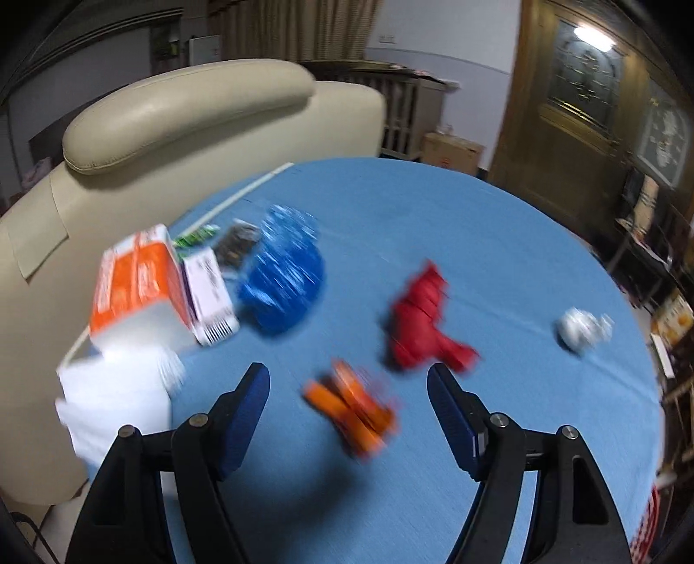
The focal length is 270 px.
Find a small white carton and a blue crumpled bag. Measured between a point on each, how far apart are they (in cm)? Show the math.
Small white carton: at (208, 291), depth ≈ 24.0 cm
Blue crumpled bag: at (284, 273), depth ≈ 20.6 cm
Gap in the image plane ≈ 8.9 cm
Depth gap = 24.0 - 20.6 = 3.4 cm
Distance = √(gap in the image plane² + depth gap²) = √(8.9² + 3.4²) = 9.5 cm
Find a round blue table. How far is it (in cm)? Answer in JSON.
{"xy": [499, 269], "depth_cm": 31.7}
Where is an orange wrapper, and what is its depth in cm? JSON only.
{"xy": [351, 408], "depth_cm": 17.3}
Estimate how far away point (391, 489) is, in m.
0.151
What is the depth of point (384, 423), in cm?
16.7
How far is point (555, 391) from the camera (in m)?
0.199
